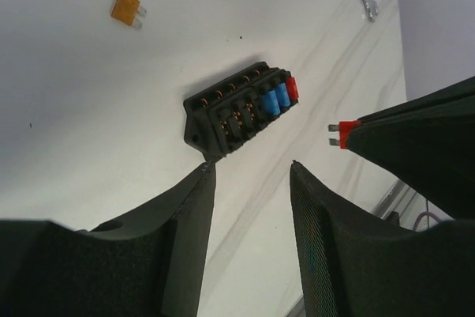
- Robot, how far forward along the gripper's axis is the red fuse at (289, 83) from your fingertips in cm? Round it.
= 11
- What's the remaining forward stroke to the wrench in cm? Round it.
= 36
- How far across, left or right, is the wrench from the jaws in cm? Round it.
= 18 to the right
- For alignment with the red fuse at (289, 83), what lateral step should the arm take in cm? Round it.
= 4 to the right
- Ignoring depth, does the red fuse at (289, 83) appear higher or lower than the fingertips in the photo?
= higher
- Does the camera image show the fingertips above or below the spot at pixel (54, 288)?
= above
